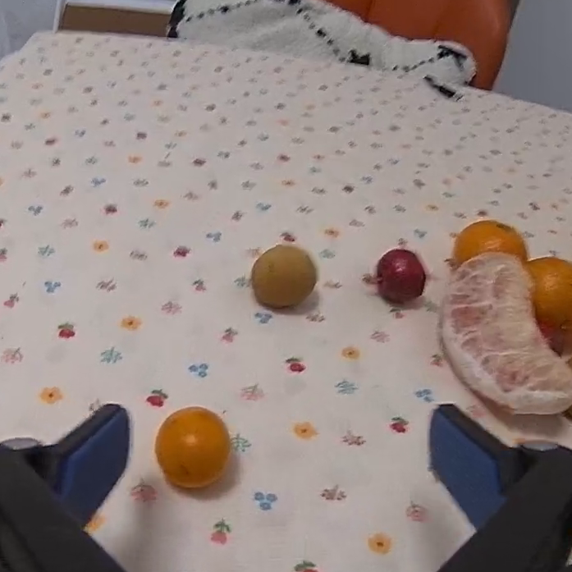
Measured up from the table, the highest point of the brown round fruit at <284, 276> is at 1 inch.
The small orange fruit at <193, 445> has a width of 1 inch.
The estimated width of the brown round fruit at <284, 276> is 1 inch.
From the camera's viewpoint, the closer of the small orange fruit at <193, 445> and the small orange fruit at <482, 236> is the small orange fruit at <193, 445>.
